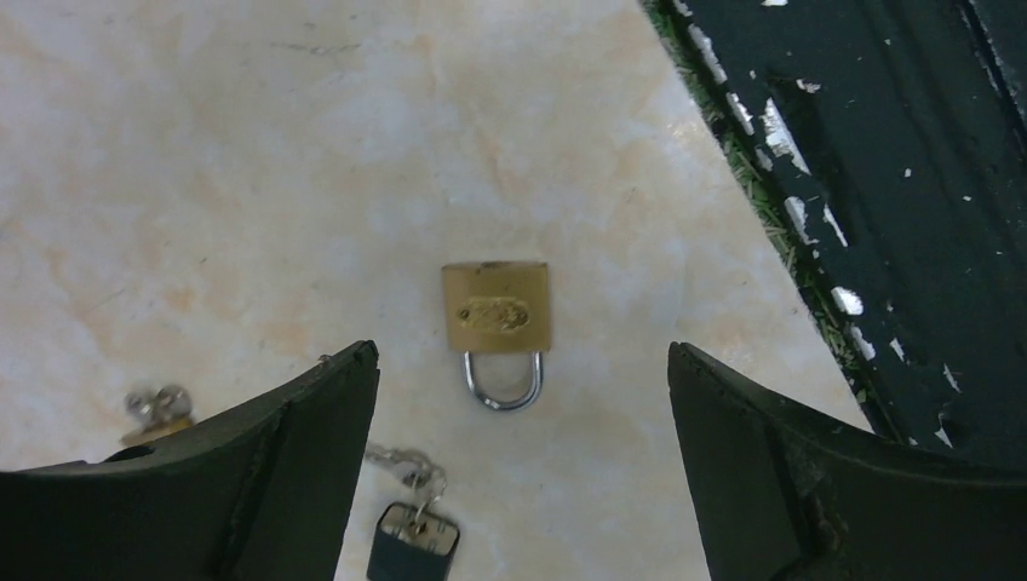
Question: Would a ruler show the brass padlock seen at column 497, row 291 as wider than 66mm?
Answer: No.

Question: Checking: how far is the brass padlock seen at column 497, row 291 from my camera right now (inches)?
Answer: 7.1in.

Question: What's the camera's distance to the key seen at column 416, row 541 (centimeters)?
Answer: 21.1cm.

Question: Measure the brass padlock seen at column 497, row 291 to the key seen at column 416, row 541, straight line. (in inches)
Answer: 4.4in.

